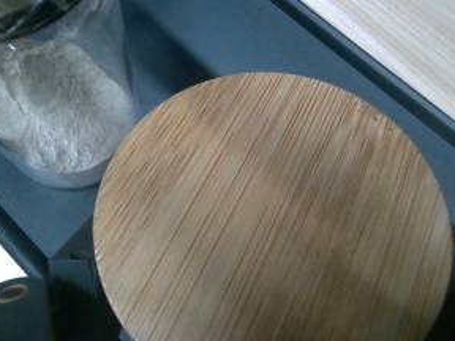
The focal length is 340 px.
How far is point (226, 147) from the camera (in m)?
0.07
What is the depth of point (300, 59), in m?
0.20
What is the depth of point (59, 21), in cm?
8.0
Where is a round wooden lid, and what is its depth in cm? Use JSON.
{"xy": [274, 231], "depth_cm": 6.0}
